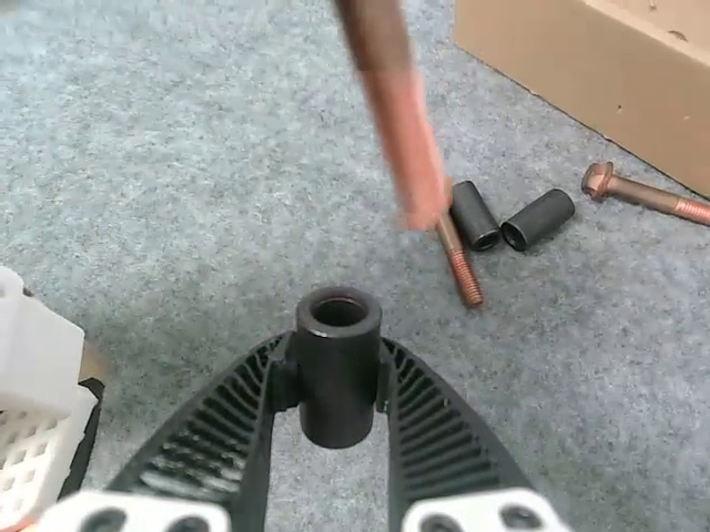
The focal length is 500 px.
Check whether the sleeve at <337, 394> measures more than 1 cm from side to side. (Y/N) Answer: Y
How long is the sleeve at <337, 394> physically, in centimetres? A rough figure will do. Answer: Looks like 4 cm.
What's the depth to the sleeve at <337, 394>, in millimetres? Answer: It's 117 mm away.
